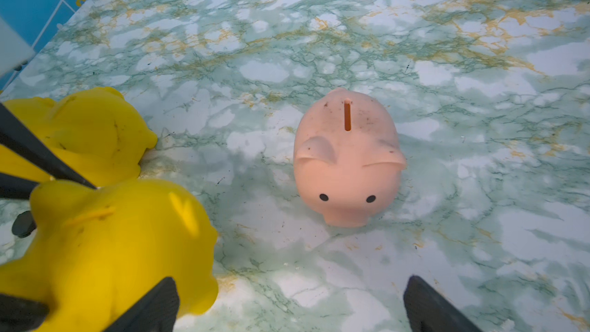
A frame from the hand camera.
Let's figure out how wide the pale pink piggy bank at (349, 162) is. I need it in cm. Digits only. 9.7
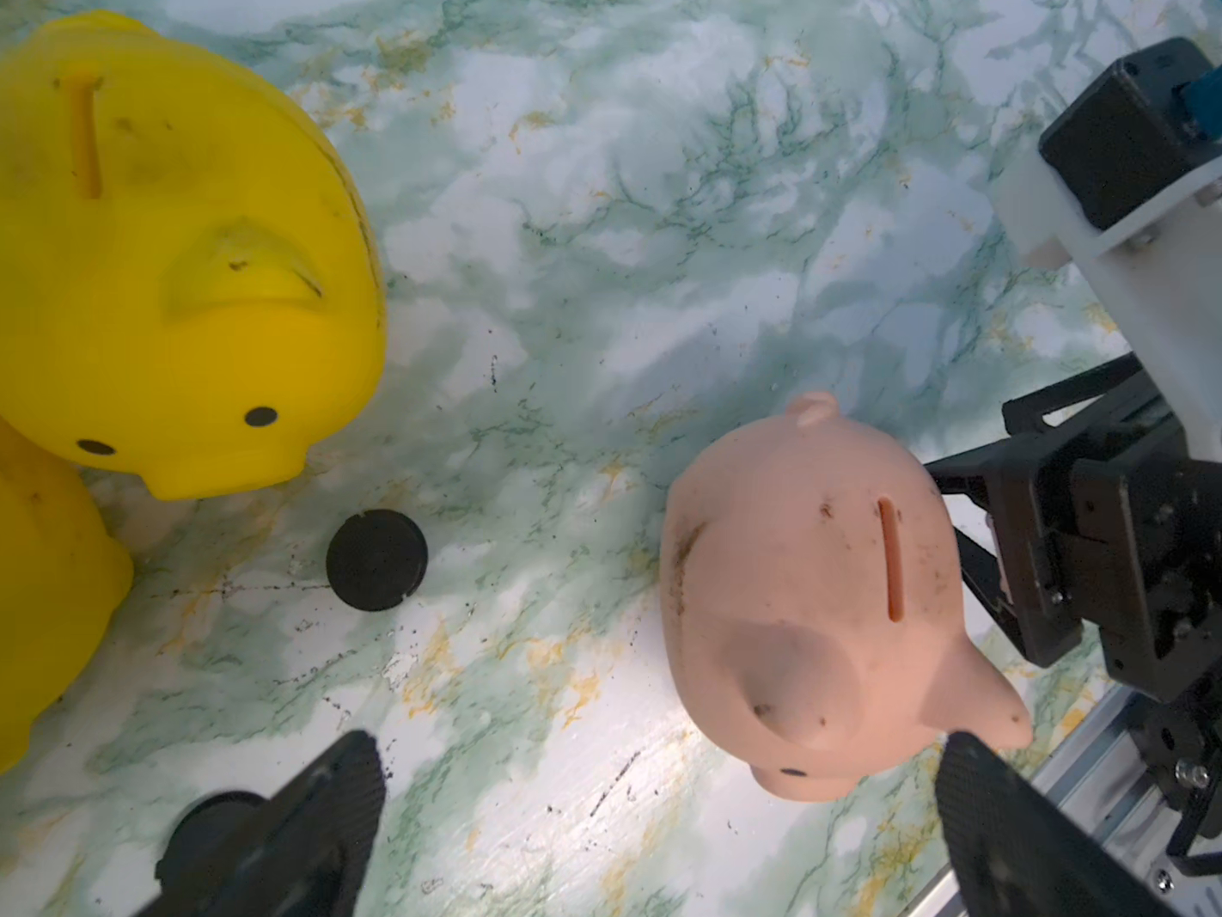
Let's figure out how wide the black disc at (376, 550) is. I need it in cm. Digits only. 3.5
